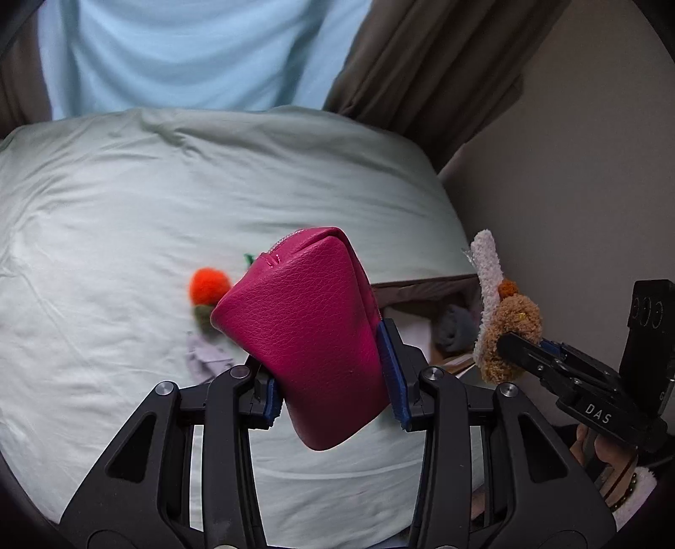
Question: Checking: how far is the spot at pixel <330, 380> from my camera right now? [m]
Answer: 0.090

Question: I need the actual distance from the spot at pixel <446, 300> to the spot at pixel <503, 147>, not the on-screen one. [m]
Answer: 0.610

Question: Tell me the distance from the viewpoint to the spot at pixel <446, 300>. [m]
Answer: 0.518

